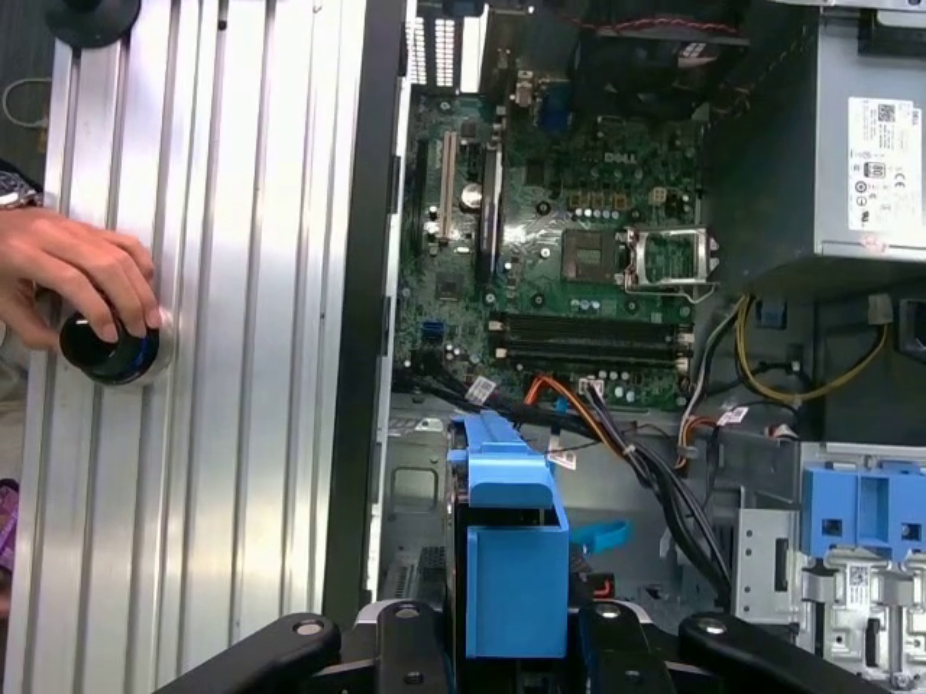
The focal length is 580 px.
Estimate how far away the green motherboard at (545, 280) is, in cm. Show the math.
Physical size ≈ 19.9 cm
Edge pixels: (539, 370), (558, 128)
Apparent size = √((558 − 539)² + (370 − 128)²) = 243 px
Depth = focal length × physical size / apparent size = 580 × 19.9 / 243 = 47.5 cm
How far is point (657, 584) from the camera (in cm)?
46.2
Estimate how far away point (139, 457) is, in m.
0.462
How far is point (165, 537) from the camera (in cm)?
46.0
